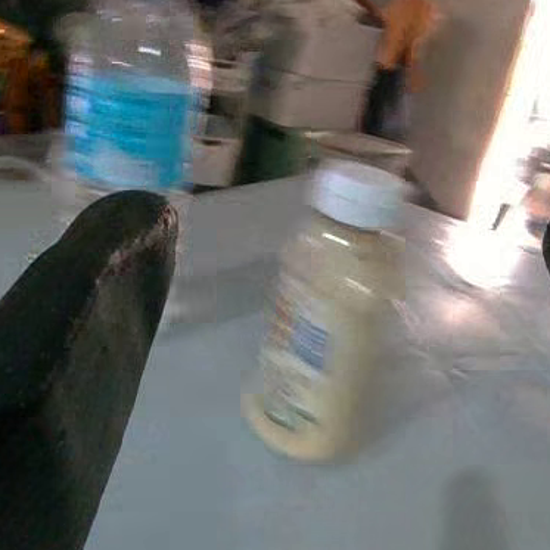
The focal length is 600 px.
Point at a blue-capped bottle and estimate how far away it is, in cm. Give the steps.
Position in the image: (139, 56)
Opposite edges: (69, 63), (208, 69)
Size in the image = sqrt((208 - 69)^2 + (69 - 63)^2) = 139 px
Actual size ≈ 6.3 cm
Depth = focal length * actual size / size in the image = 600 * 6.3 / 139 = 27.2 cm
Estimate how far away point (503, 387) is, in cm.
39.2
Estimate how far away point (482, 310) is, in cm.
50.5
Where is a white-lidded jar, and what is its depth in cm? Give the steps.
Position in the image: (338, 286)
Opposite edges: (289, 454), (373, 167)
Size in the image = sqrt((373 - 289)^2 + (454 - 167)^2) = 299 px
Actual size ≈ 13.3 cm
Depth = focal length * actual size / size in the image = 600 * 13.3 / 299 = 26.7 cm
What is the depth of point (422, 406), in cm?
34.7
